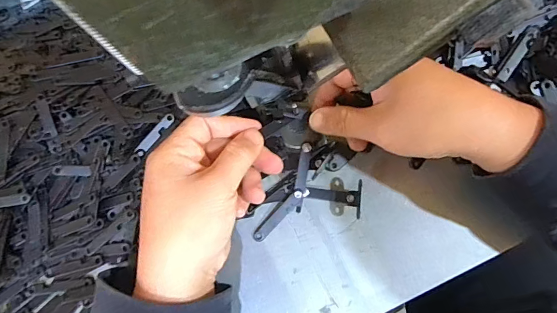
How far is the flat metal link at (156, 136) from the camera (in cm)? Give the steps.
Opposite edges: (174, 115), (136, 155)
Physical span ≈ 4.5 cm
Apparent span = √((174 - 136)² + (155 - 115)²) = 55 px
Focal length ≈ 380 px
Distance from the camera = focal length · physical span / apparent span = 380 · 4.5 / 55 = 31.1 cm
